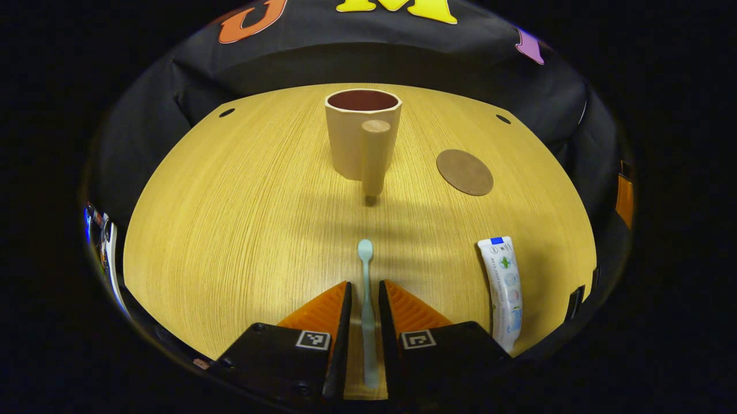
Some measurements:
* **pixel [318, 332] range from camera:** 6.7 cm
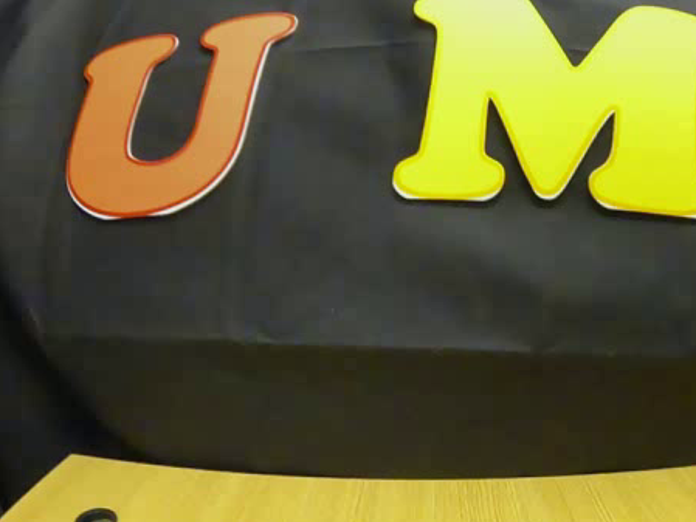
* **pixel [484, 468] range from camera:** 49.3 cm
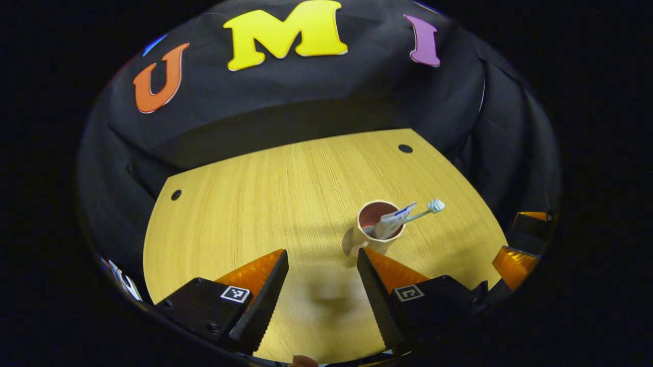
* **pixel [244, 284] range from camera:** 7.2 cm
